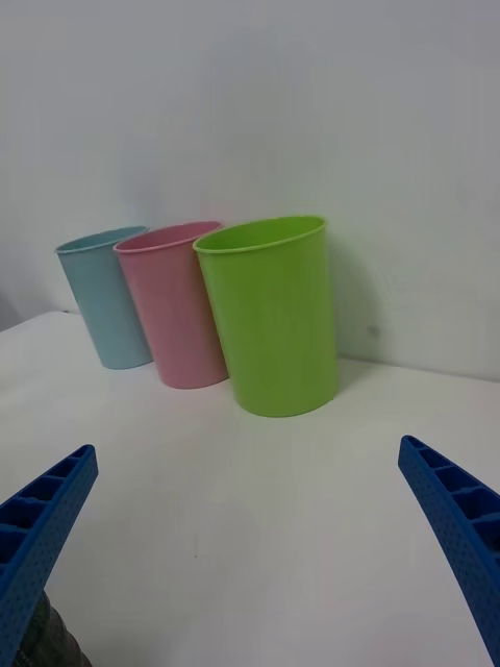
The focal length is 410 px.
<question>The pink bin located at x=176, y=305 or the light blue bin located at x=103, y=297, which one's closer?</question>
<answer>The pink bin</answer>
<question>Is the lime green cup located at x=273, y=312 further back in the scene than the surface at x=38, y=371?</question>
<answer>No</answer>
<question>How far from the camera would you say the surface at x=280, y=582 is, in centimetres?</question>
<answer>Roughly 32.9 centimetres</answer>
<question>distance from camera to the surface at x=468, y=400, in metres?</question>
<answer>Roughly 0.490 metres</answer>
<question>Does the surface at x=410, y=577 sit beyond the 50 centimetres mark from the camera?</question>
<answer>No</answer>
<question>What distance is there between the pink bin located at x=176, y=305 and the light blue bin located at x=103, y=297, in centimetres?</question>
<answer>Roughly 17.7 centimetres</answer>
